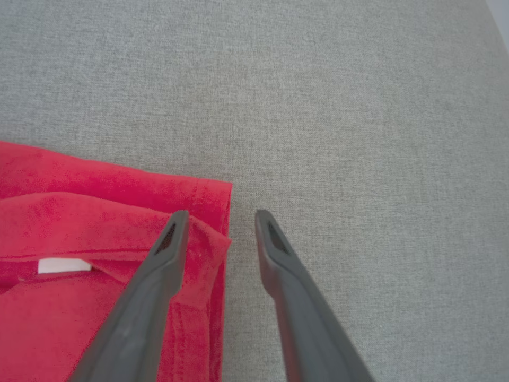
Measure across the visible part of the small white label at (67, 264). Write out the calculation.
True size ~ 2.5 cm
Edge pixels: (38, 266), (88, 263)
Size in the image = sqrt((88 - 38)**2 + (266 - 263)**2) = 50 px
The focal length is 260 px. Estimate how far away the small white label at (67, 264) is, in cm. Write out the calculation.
Distance = focal length * true size / size in the image = 260 * 2.5 / 50 = 13.0 cm
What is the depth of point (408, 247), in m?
0.160
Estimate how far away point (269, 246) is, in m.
0.086
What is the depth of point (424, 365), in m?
0.152
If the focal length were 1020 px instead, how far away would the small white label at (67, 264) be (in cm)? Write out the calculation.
Distance = focal length * true size / size in the image = 1020 * 2.5 / 50 = 51.0 cm
